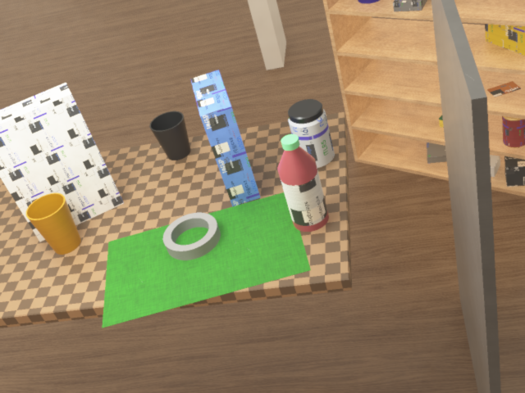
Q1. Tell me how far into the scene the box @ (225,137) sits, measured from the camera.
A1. Approx. 1.26 m

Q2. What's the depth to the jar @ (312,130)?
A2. Approx. 1.33 m

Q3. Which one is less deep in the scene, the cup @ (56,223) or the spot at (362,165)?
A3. The cup @ (56,223)

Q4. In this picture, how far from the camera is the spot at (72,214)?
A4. Approx. 1.42 m

